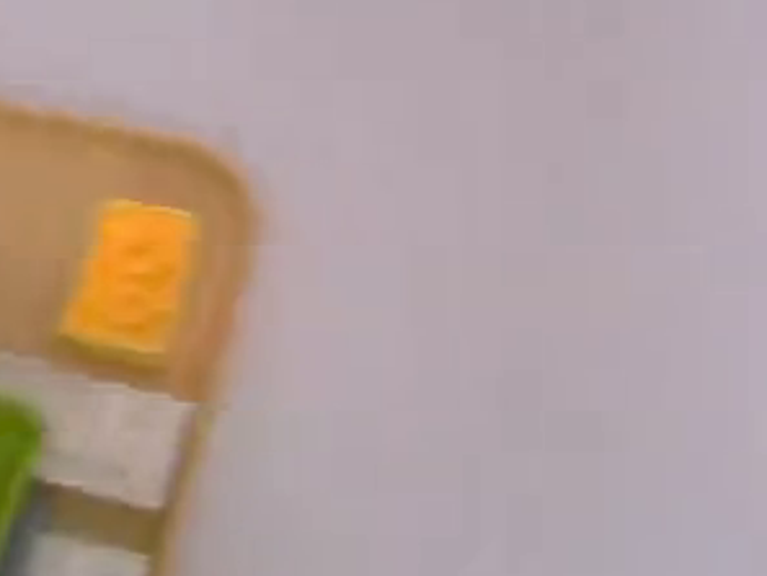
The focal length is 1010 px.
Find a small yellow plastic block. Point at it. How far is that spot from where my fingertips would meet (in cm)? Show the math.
Where the fingertips would meet: at (321, 538), depth ≈ 9.5 cm
Small yellow plastic block: at (130, 285), depth ≈ 31.2 cm
Ahead = object depth - fingertip depth = 31.2 - 9.5 = 21.7 cm
Right of the fingertips ≈ -5.8 cm
Down from the fingertips ≈ 0.0 cm
Straight-line distance = √(ahead² + right² + down²) = √(21.7² + (-5.8)² + 0.0²) = 22.5 cm
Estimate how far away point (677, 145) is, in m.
0.375
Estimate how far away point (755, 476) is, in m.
0.315
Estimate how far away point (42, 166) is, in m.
0.356
